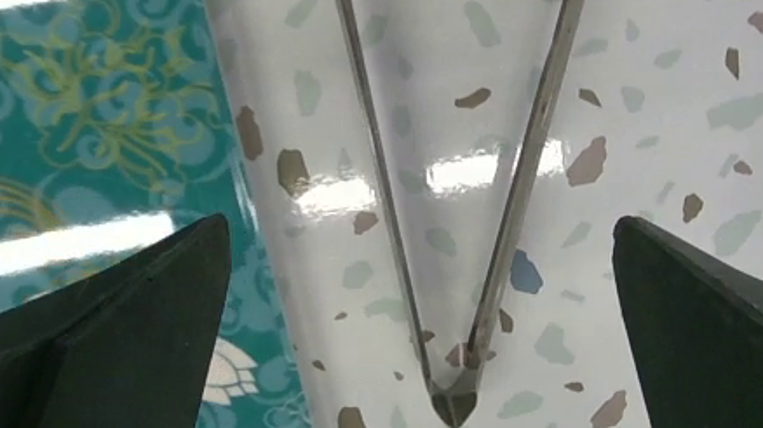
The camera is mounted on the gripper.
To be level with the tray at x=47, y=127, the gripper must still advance 3 inches.
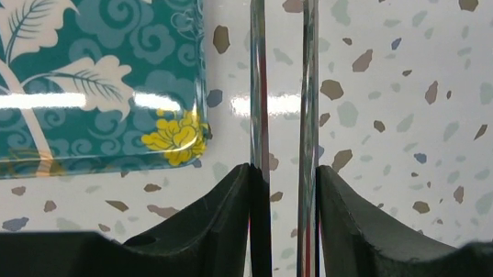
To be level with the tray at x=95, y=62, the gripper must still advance 5 inches.
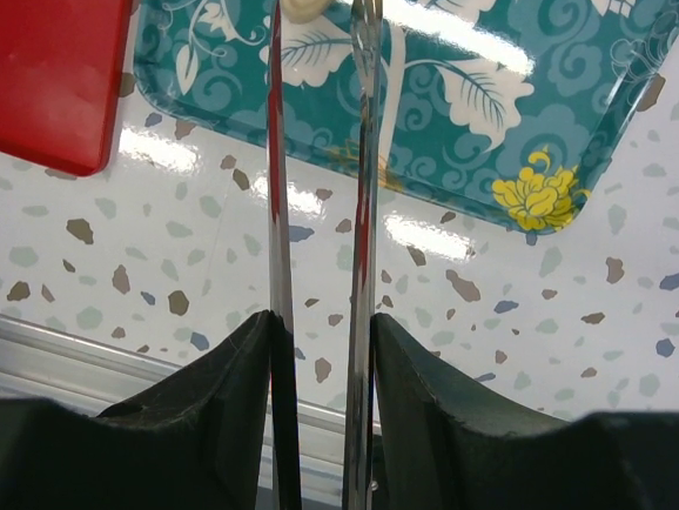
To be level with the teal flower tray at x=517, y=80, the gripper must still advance 6 inches.
